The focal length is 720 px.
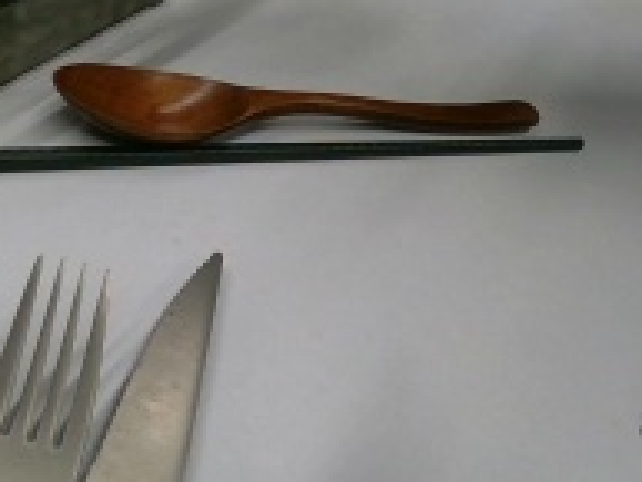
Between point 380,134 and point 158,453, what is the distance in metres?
0.156

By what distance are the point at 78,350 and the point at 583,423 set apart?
0.131 metres

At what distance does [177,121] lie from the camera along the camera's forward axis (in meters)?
0.231

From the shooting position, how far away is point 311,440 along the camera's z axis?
172 mm

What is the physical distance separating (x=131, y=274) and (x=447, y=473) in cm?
9.6

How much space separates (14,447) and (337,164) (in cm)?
14.6

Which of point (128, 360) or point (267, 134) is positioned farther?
point (267, 134)

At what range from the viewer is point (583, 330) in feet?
0.727

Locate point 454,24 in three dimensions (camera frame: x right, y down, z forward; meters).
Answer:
(0.061, -0.102, 0.353)

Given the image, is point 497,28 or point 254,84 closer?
point 254,84

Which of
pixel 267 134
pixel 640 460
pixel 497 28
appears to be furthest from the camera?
pixel 497 28

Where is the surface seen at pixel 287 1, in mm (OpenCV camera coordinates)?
(-16, -111, 335)

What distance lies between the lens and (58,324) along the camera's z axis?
0.584 feet

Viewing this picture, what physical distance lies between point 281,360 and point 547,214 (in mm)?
121

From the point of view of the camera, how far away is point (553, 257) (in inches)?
9.58

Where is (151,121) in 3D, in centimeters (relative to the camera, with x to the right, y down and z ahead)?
(-5.5, -3.8, 22.7)

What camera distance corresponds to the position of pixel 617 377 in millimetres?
211

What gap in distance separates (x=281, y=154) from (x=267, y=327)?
75 mm

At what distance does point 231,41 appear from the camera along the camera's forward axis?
299 mm

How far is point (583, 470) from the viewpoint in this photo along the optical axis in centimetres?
18.5

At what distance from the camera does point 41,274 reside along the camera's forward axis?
187mm

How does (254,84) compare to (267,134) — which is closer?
(267,134)

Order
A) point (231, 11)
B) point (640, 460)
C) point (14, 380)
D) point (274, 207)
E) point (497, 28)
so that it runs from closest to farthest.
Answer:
1. point (14, 380)
2. point (640, 460)
3. point (274, 207)
4. point (231, 11)
5. point (497, 28)
